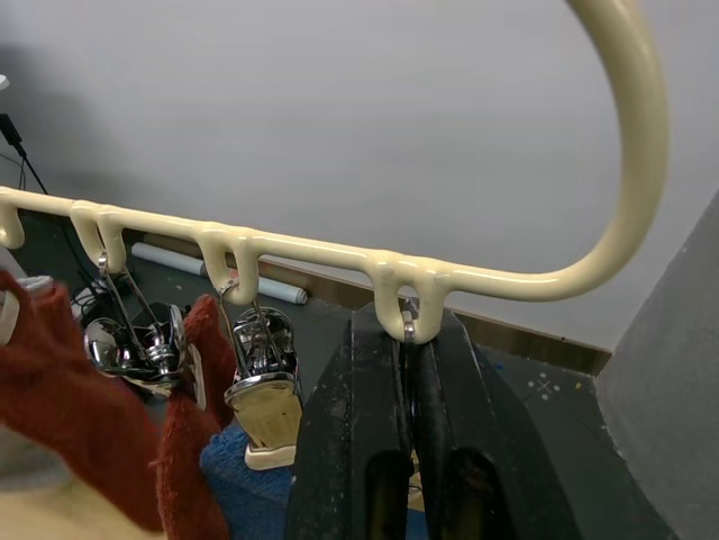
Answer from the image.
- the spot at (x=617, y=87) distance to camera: 0.06 metres
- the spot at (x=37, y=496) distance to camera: 0.30 metres
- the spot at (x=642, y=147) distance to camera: 0.06 metres
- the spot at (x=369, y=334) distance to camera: 0.08 metres
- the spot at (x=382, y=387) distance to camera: 0.07 metres
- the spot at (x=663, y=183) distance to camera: 0.06 metres
